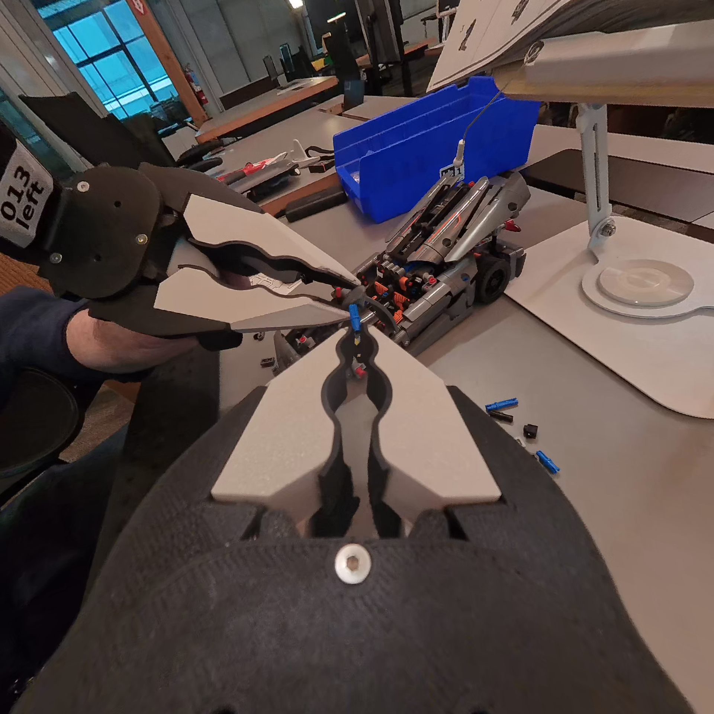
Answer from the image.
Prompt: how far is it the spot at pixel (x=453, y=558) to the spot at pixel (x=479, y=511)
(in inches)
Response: About 0.6 in, straight-line.

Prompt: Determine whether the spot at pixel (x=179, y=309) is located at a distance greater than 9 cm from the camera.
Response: yes

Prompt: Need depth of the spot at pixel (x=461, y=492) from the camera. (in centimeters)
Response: Roughly 6.4 cm from the viewpoint.

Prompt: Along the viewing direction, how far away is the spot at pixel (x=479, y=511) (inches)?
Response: Maybe 2.4 in.

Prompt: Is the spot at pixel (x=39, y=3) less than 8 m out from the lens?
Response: yes

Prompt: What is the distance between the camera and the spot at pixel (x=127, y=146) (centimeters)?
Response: I'd say 129.1 cm.

